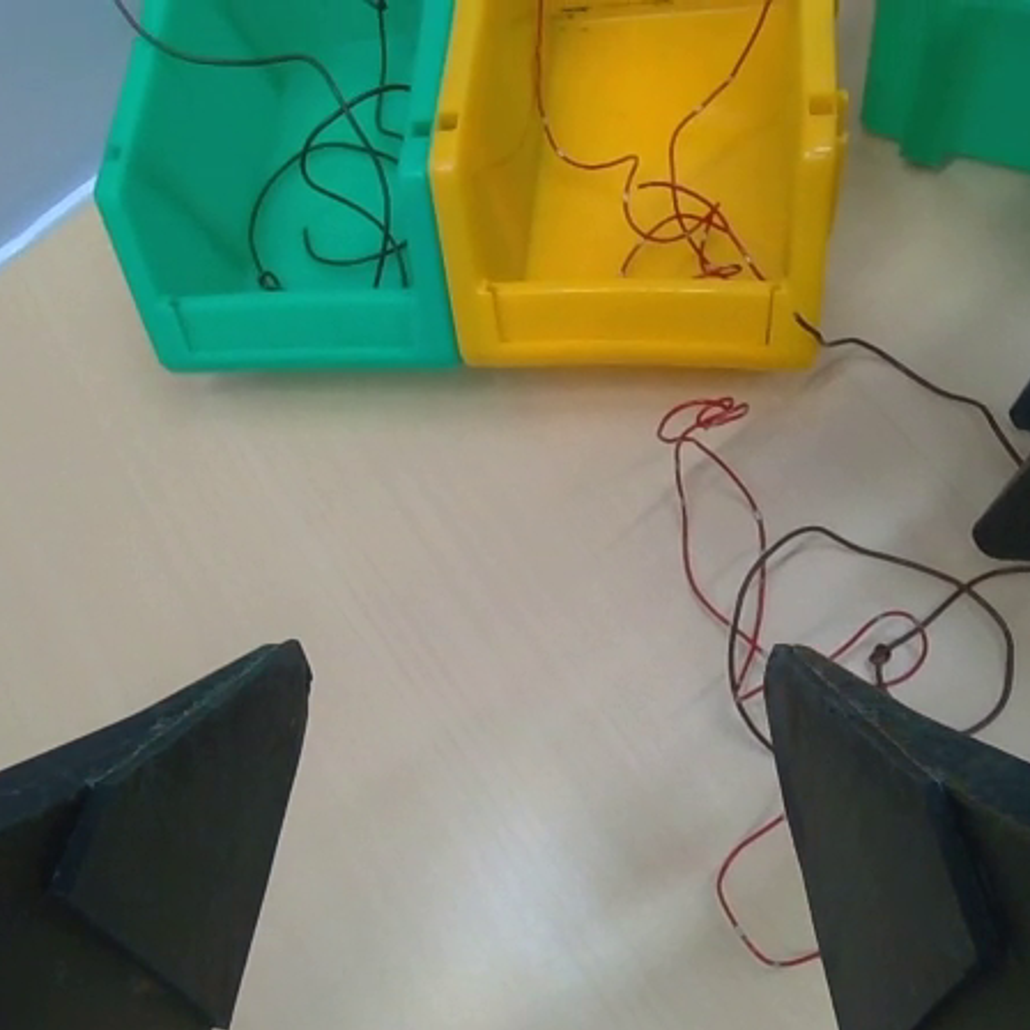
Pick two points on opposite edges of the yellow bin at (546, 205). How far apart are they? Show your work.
Real size ≈ 12.0 cm
Edge pixels: (433, 183), (835, 183)
Size in the image = 835 - 433 = 402 px
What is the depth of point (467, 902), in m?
0.294
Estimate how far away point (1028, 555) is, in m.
0.251
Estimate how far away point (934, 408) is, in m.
0.304
